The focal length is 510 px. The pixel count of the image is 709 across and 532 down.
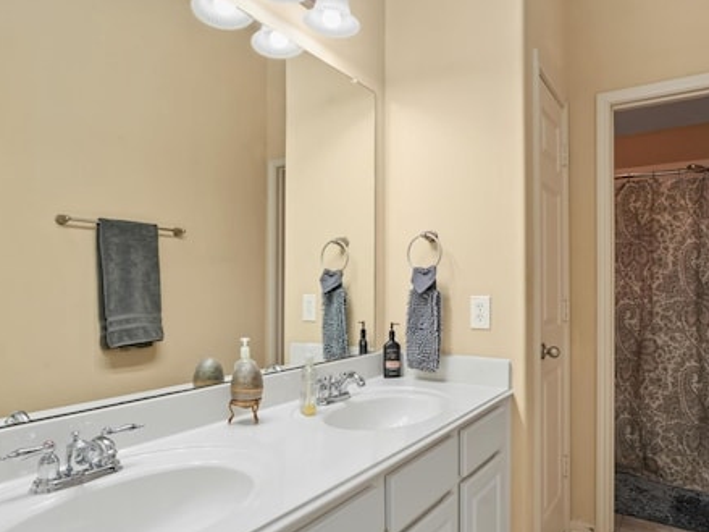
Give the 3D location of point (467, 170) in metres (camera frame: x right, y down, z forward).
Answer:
(0.43, -0.36, 1.89)

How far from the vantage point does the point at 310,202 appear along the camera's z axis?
181 centimetres

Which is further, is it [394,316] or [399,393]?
[394,316]

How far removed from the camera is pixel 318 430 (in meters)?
1.28

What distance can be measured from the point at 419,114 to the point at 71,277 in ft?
4.62

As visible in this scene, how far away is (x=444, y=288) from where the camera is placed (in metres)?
1.92

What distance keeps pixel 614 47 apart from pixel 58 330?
2483mm

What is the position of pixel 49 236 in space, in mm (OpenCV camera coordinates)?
(-619, -57, 1103)

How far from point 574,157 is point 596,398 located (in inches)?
45.2

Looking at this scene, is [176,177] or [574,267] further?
[574,267]

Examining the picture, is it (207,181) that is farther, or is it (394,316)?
(394,316)

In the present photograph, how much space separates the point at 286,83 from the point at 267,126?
19cm

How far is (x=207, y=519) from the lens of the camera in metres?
0.99

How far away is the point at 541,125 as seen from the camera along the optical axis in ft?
6.50

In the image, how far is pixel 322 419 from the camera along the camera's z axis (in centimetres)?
142

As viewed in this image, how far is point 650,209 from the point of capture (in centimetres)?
302

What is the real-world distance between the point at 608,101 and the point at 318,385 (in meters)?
1.87

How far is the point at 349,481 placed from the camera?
948 mm

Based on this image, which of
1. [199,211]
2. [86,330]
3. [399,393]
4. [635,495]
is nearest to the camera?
[86,330]

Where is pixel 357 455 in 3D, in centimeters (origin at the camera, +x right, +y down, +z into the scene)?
(1, 41, 107)

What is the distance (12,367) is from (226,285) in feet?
1.76

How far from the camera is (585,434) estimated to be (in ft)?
7.48

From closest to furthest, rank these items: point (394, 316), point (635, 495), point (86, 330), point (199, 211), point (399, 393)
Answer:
point (86, 330) < point (199, 211) < point (399, 393) < point (394, 316) < point (635, 495)
